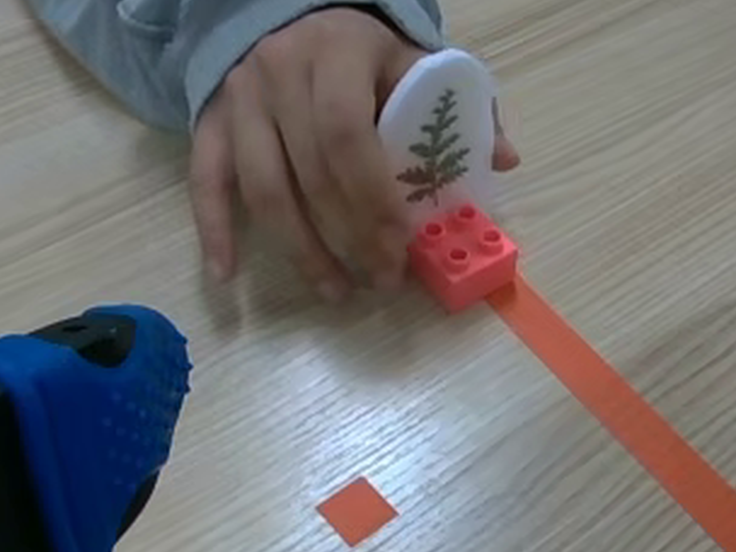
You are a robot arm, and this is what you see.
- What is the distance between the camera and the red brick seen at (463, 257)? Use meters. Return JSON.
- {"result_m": 0.361}
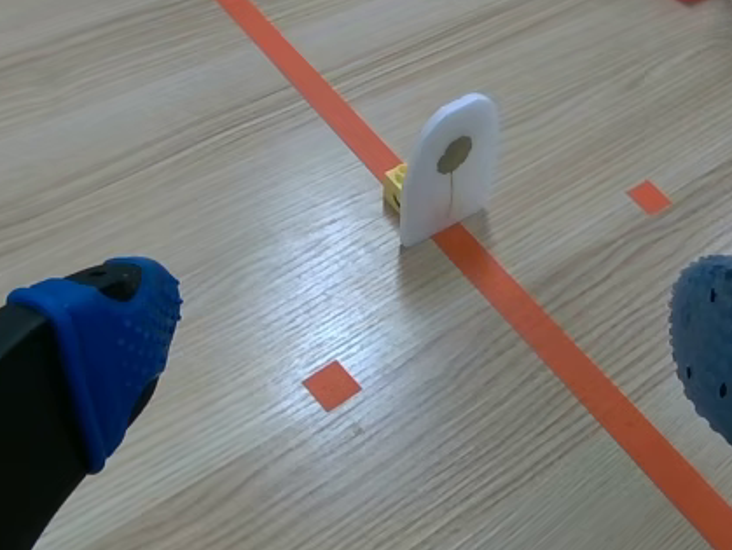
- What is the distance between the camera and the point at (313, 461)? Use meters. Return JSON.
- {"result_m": 0.296}
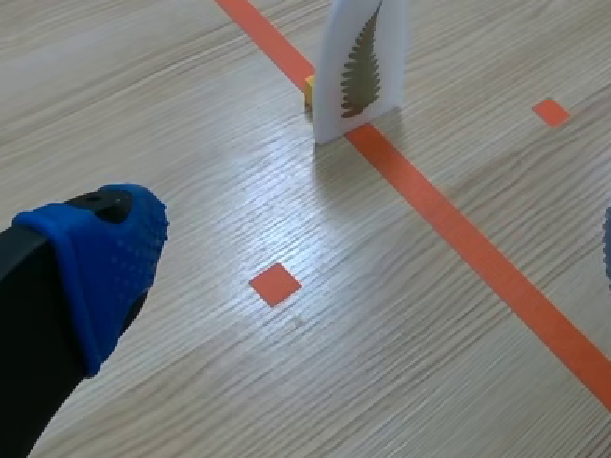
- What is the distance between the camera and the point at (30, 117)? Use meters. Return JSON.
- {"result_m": 0.376}
